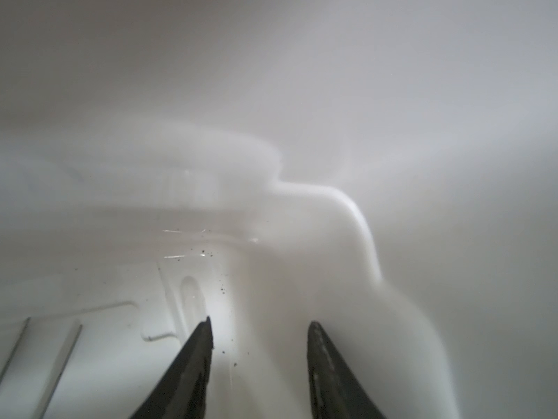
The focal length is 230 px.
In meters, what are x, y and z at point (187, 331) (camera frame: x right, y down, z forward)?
(-0.047, 0.057, 0.116)

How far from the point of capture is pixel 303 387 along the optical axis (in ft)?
0.325

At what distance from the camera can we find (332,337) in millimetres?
80

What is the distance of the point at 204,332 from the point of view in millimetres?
85

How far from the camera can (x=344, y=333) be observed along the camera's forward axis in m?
0.076

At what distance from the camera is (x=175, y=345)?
0.123 meters

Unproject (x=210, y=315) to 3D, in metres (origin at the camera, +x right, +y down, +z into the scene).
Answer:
(-0.032, 0.046, 0.107)

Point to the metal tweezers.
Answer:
(7, 363)

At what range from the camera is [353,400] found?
6.2 centimetres

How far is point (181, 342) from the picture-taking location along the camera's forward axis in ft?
0.434

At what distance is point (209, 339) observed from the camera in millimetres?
91
